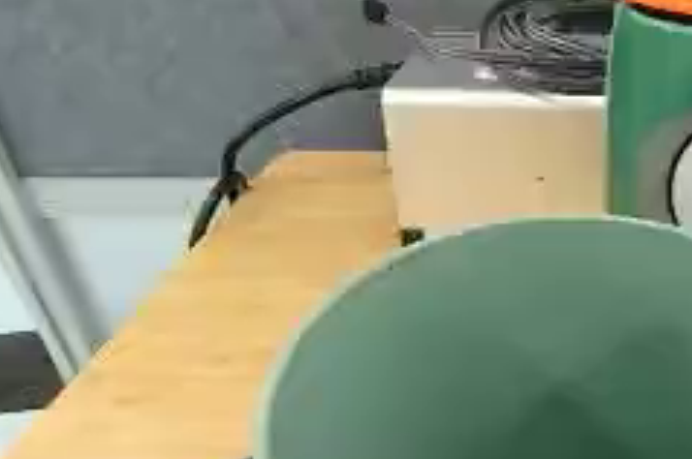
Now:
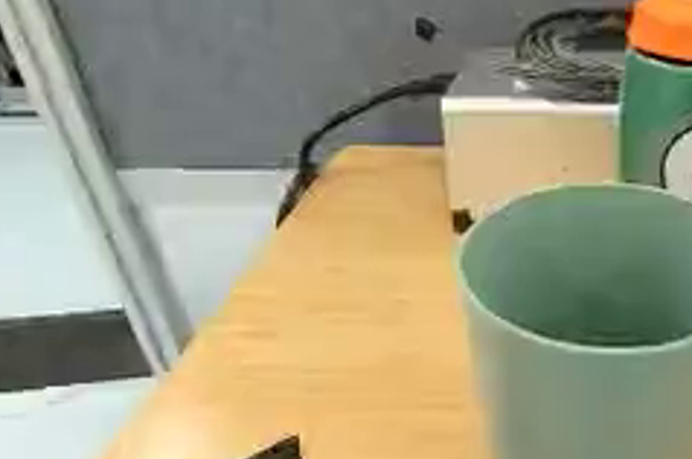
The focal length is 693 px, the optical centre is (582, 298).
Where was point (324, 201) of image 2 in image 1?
[250, 217]
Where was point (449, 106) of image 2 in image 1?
[390, 98]
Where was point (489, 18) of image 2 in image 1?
out of view
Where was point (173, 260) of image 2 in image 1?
[95, 283]
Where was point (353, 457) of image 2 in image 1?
out of view
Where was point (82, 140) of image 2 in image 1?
out of view
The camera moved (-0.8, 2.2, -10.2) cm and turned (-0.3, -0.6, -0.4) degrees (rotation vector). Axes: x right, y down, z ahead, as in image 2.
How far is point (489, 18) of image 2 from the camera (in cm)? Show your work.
In image 1: out of view, so can't triangulate
Depth ~ 65.3 cm
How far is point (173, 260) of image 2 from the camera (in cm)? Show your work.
In image 1: (95, 283)
Lens distortion: small
Without the rotation = (95, 283) rotated by (0.3, 0.6, 0.4) degrees = (106, 276)
Parallax in x = 106 - 173 = -67 px
Pixels from centre = 106 - 582 = -476 px
Depth = (focal length * move right - pixels from centre * move ahead) / parallax = (693 * (-0.8) - (-476) * (-10.2)) / (-67) = (-554.4 - 4855.2) / (-67) = -5409.6 / (-67) = 80.7 cm
